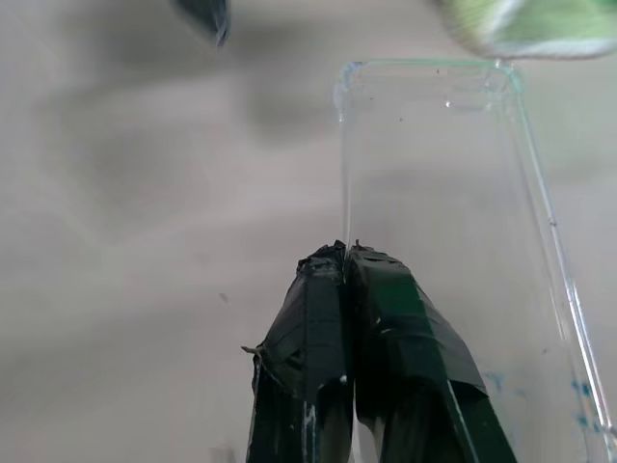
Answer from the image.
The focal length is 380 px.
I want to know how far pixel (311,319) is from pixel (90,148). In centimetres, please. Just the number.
12.7
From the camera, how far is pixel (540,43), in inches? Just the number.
7.0
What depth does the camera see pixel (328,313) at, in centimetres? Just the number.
6.5
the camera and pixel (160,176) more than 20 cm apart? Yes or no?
No
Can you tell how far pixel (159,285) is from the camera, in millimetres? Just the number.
133
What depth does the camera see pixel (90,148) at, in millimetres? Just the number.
147
